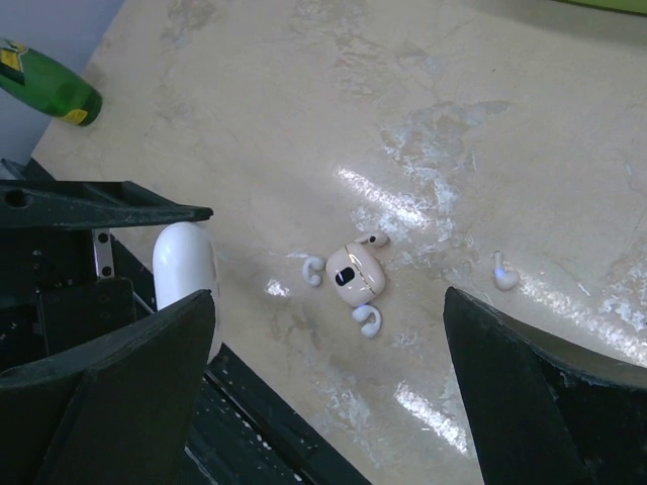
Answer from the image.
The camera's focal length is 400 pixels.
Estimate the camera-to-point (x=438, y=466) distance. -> 31.2 cm
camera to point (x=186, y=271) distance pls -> 16.9 cm
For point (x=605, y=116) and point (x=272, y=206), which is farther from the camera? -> point (x=272, y=206)
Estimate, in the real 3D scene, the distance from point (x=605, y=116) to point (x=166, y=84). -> 49.3 cm
